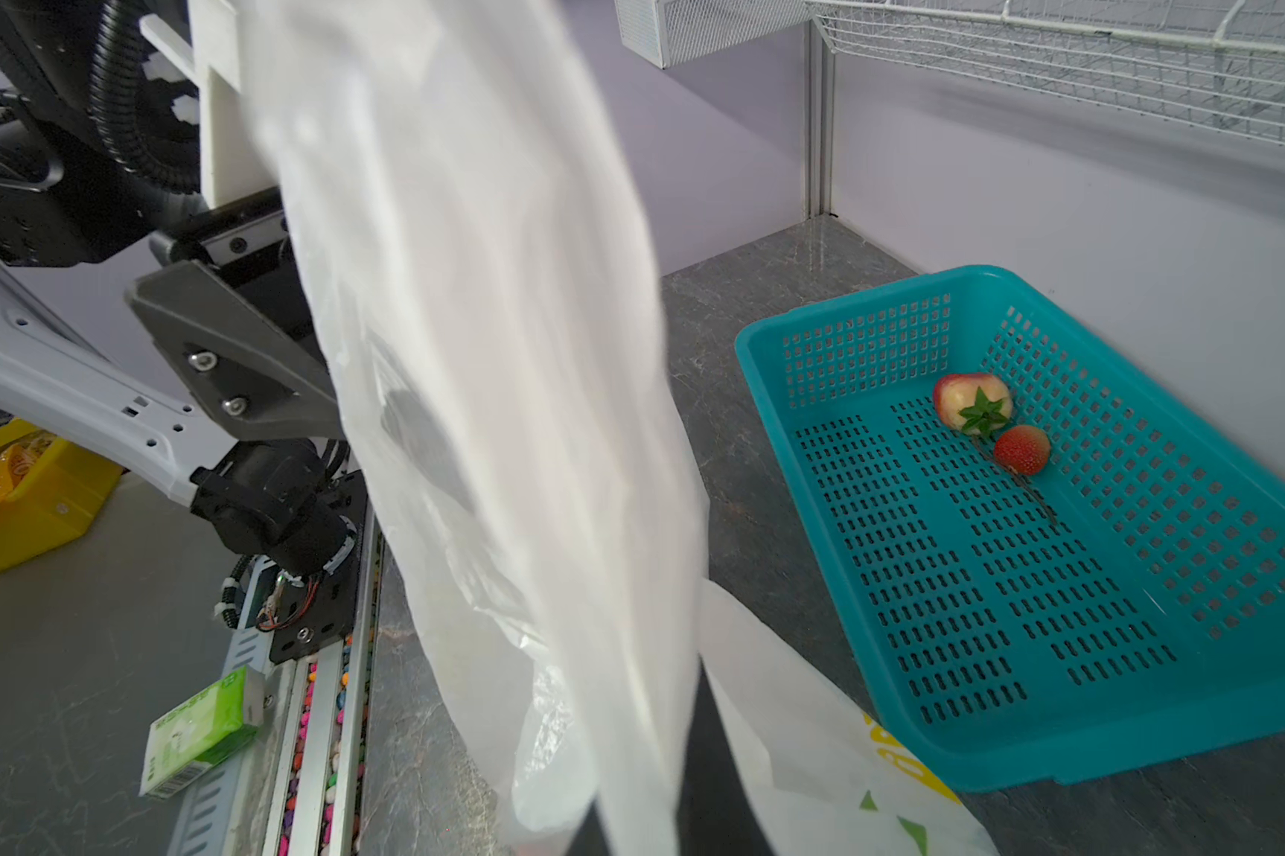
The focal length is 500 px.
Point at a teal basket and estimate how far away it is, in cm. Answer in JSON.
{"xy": [1146, 630], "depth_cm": 33.7}
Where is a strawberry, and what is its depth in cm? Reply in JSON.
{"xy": [1023, 448], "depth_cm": 41.5}
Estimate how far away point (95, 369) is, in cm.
37.9
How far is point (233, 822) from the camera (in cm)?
37.0
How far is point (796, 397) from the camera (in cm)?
51.5
